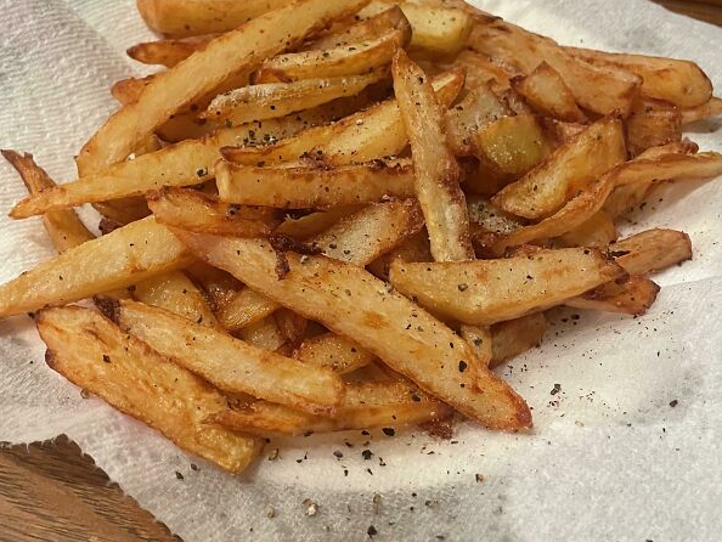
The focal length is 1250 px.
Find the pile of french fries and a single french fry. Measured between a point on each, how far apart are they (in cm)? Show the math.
Pile of french fries: at (345, 212), depth ≈ 32.1 cm
Single french fry: at (371, 322), depth ≈ 29.5 cm
Difference across the image ≈ 2.7 cm
Depth difference = 32.1 - 29.5 = 2.6 cm
Straight-line distance = sqrt(difference across the image^2 + depth difference^2) = sqrt(2.7^2 + 2.6^2) = 3.7 cm
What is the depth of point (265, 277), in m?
0.30
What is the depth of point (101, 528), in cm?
29.1
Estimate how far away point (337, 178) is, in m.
0.31
